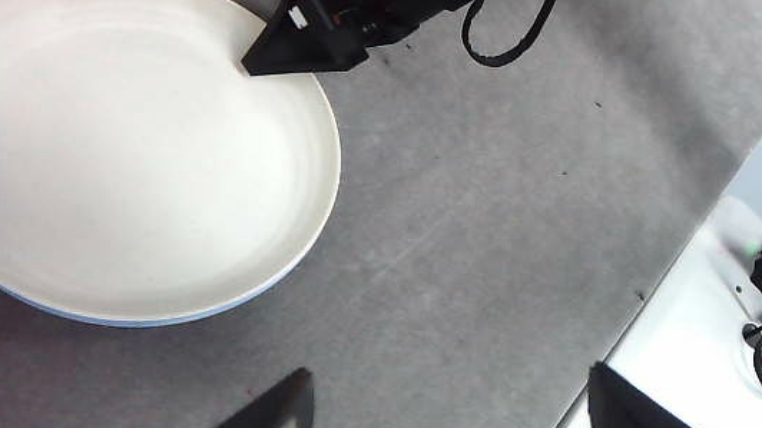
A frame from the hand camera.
1. Tell me how much farther the gripper must advance to line up with the white plate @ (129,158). [inches] No need to be exact.
Roughly 9 in ahead of the tips.
2. what sideways move puts the gripper in line with the white plate, in inches? No need to be exact.
Looks like 7 in to the left.
